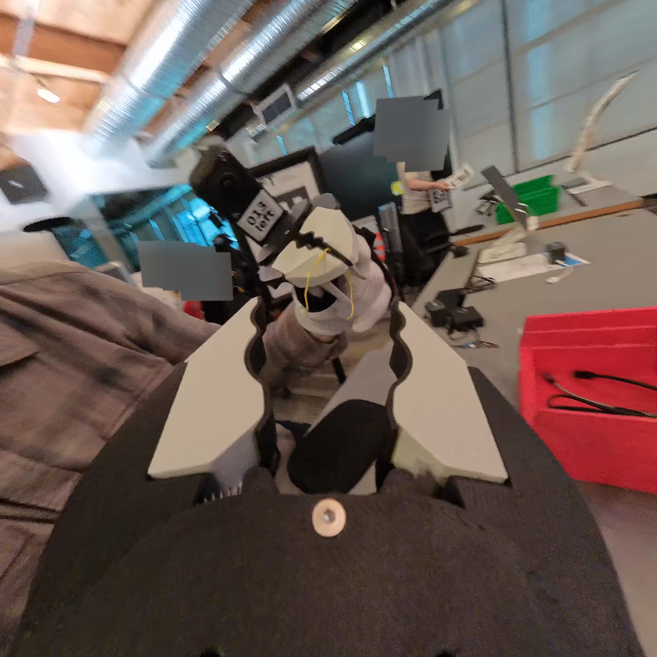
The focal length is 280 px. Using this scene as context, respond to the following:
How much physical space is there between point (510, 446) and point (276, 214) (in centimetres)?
26.7

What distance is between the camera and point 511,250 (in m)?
1.238

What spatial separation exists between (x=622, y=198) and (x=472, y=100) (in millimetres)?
3650

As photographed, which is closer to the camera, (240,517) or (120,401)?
(240,517)

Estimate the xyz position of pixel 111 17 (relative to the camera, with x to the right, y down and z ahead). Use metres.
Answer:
(-2.100, -3.001, 2.661)

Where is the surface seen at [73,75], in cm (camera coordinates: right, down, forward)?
(-262.0, -259.9, 283.5)

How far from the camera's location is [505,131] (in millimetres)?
3813

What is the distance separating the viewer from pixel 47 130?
334.9 cm

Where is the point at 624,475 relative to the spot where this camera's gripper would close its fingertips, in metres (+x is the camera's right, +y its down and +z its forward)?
(0.281, 0.154, 0.109)

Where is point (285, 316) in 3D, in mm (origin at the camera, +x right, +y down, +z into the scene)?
(-59, -16, 377)

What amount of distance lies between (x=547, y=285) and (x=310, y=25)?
3.420 m

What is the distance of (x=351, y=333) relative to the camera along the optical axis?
9.010ft

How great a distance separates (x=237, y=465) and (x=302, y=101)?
5.437 m

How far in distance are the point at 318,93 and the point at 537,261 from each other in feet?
14.799

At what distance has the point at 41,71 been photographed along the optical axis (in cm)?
264.7

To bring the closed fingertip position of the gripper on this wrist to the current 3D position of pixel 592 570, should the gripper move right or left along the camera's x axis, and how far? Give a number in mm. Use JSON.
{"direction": "right", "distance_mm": 45}

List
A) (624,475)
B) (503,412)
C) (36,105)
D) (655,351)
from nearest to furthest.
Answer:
(503,412)
(624,475)
(655,351)
(36,105)

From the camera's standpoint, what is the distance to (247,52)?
2.828 metres

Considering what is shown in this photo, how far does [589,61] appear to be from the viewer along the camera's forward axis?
3.193 m

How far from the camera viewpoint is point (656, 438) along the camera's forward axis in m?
0.228

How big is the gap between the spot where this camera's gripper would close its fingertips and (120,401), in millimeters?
306

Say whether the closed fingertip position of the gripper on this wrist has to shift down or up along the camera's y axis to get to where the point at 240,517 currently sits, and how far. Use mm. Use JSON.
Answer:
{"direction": "down", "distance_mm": 49}

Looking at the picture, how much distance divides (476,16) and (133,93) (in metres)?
4.157

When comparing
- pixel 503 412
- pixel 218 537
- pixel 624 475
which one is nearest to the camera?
pixel 218 537

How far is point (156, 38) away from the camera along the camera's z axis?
242.2cm

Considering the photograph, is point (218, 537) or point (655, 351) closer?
point (218, 537)

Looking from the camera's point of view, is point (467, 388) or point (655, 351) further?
point (655, 351)
